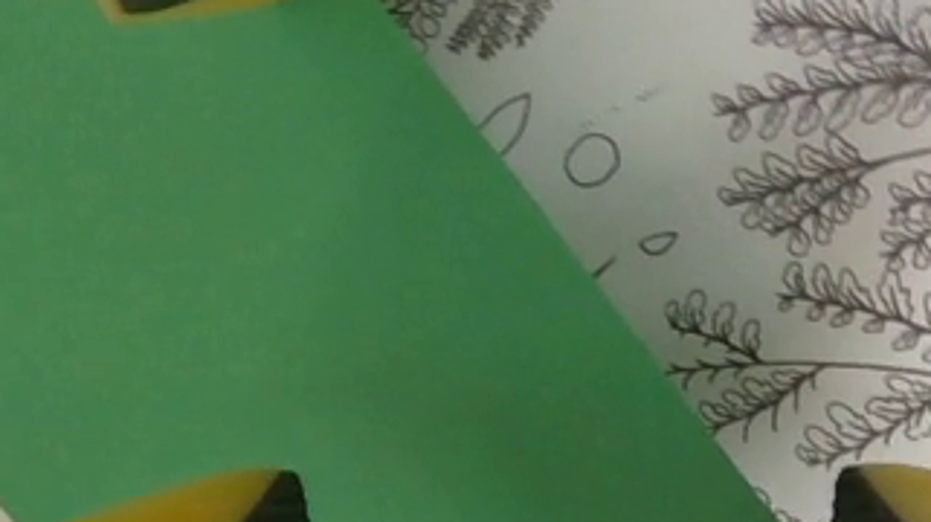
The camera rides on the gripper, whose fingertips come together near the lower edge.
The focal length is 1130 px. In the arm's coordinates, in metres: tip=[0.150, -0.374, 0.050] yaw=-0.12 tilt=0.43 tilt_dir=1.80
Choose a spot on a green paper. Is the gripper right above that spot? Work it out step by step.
Green paper: at (149, 259)
Where the gripper would land: (616, 394)
Gap right in the image ≈ -0.056 m
Gap up in the image ≈ 0.014 m
Image right, in the arm's axes = (cos(yaw), sin(yaw)) = (cos(-0.12), sin(-0.12)) = (0.993, -0.120)
Image up, in the arm's axes = (-sin(yaw), cos(yaw)) = (0.120, 0.993)
Move = gap right × image right + gap up × image up = -0.056 × (0.993, -0.120) + 0.014 × (0.120, 0.993) = (-0.054, 0.021) m
Target = tip + move = (0.150, -0.374) + (-0.054, 0.021) = (0.096, -0.353) m
Length of the move = √((-0.054)² + 0.021²) = 0.058 m
Lined up (within 0.02 m)? 0.058 ≥ 0.02, so no
